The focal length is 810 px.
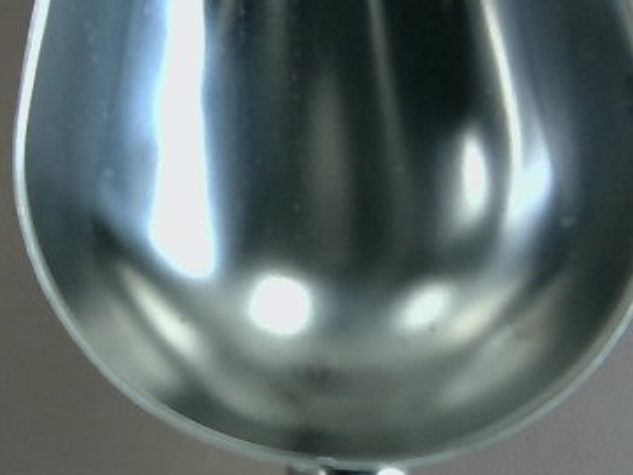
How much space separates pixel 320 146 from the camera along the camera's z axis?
0.459 feet

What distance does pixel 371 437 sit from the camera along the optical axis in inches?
4.93

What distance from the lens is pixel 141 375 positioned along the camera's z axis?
0.422ft

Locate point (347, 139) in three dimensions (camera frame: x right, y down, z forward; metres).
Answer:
(0.005, -0.017, 0.141)

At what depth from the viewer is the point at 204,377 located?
13.2 cm

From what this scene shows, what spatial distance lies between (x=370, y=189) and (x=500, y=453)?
24.1cm

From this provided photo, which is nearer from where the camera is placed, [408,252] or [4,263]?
[408,252]

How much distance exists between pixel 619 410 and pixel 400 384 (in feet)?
0.834

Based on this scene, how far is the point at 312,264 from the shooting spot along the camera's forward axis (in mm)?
138

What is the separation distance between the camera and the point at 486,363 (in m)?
0.138

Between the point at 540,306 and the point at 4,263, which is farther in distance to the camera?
the point at 4,263

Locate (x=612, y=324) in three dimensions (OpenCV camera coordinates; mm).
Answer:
(55, 16, 152)

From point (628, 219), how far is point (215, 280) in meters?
0.079

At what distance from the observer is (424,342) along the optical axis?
0.138m

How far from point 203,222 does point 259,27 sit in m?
0.035

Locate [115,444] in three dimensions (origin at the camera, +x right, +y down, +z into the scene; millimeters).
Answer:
(-84, 86, 329)

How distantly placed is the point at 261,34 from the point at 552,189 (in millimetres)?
57

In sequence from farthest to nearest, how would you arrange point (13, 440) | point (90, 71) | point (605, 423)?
point (605, 423), point (13, 440), point (90, 71)

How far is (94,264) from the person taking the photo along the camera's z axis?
132mm

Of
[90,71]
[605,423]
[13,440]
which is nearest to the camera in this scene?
[90,71]

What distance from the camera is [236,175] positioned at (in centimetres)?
13.8

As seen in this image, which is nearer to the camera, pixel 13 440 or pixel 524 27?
pixel 524 27

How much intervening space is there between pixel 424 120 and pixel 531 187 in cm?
2.2
